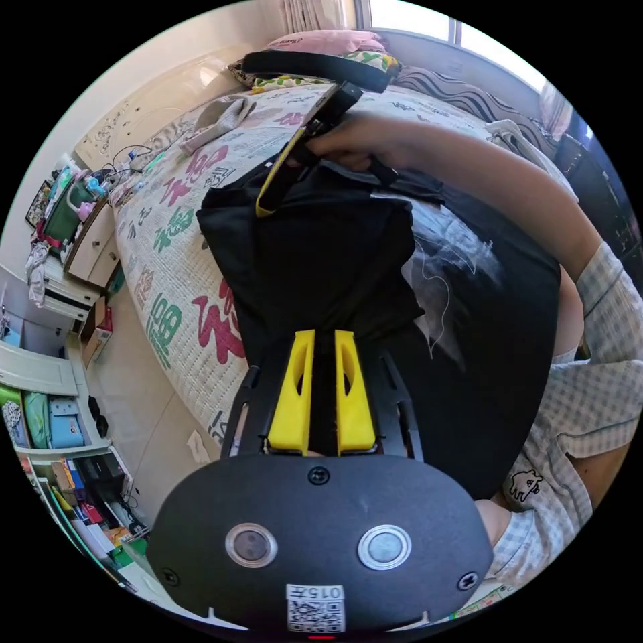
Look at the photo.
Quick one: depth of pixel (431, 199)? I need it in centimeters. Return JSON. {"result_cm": 23.3}
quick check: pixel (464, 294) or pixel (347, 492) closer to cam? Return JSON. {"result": "pixel (347, 492)"}
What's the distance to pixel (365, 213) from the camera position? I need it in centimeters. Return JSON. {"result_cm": 21.3}
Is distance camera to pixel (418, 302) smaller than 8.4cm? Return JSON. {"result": false}
